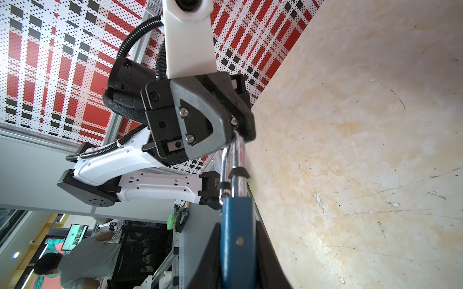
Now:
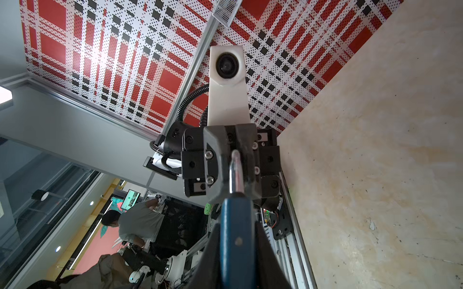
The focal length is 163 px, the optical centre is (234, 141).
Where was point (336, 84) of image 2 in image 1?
[277, 79]
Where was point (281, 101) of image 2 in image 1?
hidden
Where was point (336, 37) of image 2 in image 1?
[272, 37]
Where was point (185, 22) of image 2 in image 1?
[115, 18]
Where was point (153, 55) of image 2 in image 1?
[78, 56]
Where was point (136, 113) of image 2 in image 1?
[63, 127]
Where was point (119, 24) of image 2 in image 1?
[21, 16]
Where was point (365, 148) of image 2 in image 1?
[305, 131]
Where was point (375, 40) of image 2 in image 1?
[303, 39]
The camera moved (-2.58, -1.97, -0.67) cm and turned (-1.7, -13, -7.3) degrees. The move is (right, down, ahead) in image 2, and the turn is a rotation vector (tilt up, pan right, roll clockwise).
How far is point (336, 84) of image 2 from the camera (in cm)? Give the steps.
Match in image 1: (277, 79)
Lens distortion: small
With the camera's turn undone = (277, 79) rotated by (1.7, 13, 7.3) degrees = (330, 76)
Disparity in y = 76 - 84 = -8 px, too small to triangulate
Depth by eye ≈ 52.9 cm
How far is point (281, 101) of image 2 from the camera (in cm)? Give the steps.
Match in image 1: hidden, so can't triangulate
Depth by eye ≈ 67.3 cm
